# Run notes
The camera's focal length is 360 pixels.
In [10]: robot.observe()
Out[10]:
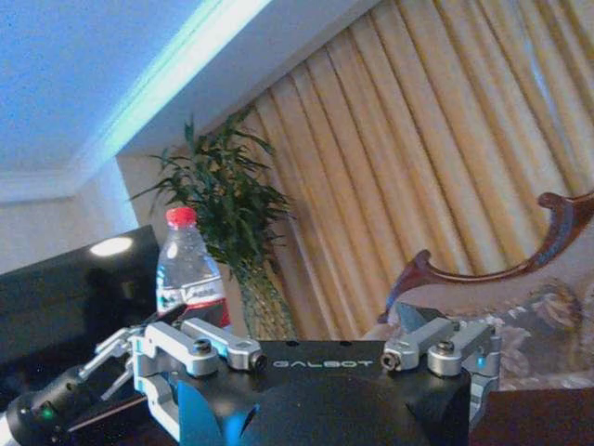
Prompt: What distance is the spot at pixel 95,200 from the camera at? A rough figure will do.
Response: That's 2.9 m.

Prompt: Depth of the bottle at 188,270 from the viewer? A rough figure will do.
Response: The depth is 0.4 m.

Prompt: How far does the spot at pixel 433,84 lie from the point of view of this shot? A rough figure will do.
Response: Depth: 2.1 m.

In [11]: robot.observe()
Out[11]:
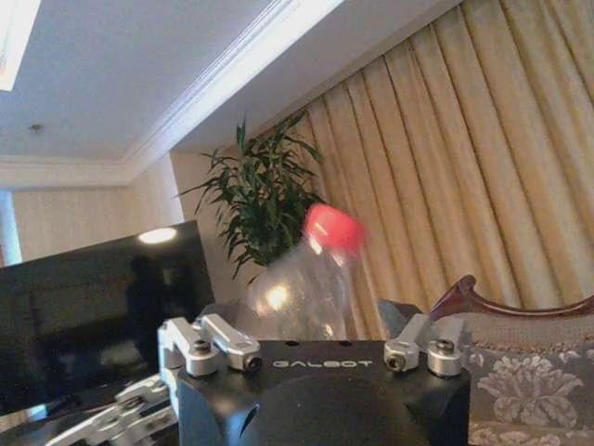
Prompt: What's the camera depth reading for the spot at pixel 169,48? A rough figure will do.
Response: I'd estimate 2.0 m.

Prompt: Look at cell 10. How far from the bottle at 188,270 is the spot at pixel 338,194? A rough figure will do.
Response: Best guess: 2.2 m.

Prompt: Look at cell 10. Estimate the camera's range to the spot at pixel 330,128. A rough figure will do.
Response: The camera is 2.5 m from the spot at pixel 330,128.

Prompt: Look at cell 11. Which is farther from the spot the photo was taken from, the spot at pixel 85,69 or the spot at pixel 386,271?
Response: The spot at pixel 386,271, it's more distant.

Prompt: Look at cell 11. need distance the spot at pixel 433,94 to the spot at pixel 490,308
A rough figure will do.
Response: Best guess: 1.3 m.

